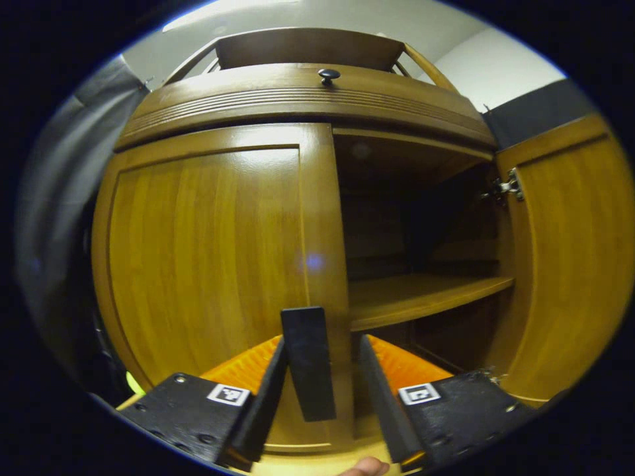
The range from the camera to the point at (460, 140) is 7.9 in.
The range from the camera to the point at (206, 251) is 6.0 in.
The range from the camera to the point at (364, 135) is 7.4 in.
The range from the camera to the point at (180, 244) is 5.9 in.
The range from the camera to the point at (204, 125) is 6.4 in.
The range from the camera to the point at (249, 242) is 6.2 in.
